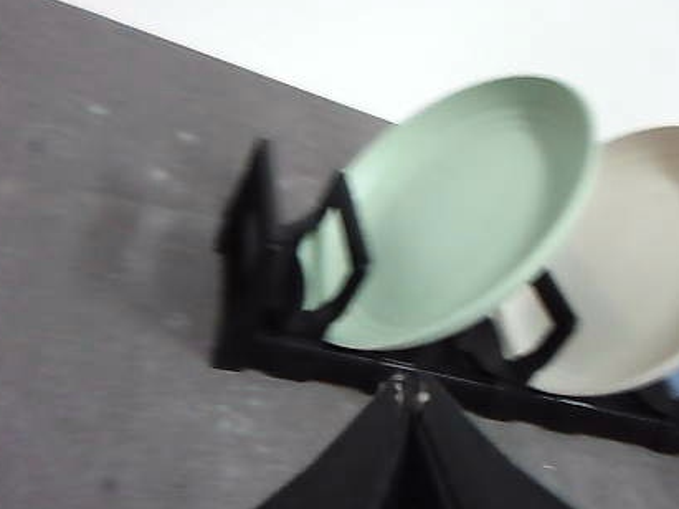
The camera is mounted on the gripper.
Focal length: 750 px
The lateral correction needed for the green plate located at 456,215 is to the right.
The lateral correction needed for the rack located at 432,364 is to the right.
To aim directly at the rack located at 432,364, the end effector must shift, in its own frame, down.
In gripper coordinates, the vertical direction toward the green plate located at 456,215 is down.
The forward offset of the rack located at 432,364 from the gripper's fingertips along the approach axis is 28cm.
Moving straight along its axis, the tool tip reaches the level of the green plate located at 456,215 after 32cm.
